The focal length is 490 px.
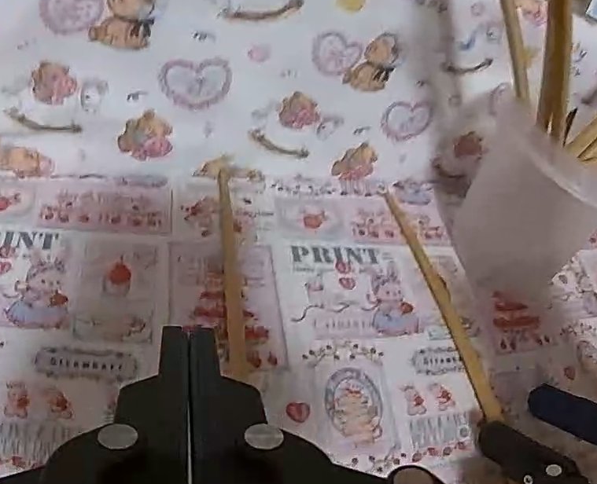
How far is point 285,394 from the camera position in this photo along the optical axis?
20.4 centimetres

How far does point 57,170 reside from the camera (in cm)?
24.9

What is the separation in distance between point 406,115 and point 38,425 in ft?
0.842

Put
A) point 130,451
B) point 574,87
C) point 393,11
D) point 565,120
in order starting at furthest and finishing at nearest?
point 574,87 → point 393,11 → point 565,120 → point 130,451

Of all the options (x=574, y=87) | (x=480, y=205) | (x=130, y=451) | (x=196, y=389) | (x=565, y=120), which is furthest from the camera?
(x=574, y=87)

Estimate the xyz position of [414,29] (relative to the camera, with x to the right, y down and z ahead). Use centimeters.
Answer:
(6.8, -11.1, 23.8)

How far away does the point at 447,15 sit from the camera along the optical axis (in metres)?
0.234

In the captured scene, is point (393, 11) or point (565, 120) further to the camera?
point (393, 11)

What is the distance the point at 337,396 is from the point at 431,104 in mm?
180

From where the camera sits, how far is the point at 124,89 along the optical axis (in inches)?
8.72

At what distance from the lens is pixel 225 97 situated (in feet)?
0.795

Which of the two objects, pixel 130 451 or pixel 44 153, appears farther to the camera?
pixel 44 153

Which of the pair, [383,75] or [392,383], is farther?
[383,75]

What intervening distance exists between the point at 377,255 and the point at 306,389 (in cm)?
9.7

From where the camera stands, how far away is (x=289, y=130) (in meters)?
0.272

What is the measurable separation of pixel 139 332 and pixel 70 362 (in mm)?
34

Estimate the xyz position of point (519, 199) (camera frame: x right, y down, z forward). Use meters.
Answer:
(0.120, -0.020, 0.240)

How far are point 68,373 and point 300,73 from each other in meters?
0.185

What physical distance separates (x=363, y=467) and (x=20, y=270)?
0.601 feet

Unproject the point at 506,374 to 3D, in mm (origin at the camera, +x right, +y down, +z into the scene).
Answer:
(117, 72, 243)

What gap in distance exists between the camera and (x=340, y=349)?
0.746 feet

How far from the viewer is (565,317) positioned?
0.938 feet

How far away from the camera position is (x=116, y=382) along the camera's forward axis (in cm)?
18.5
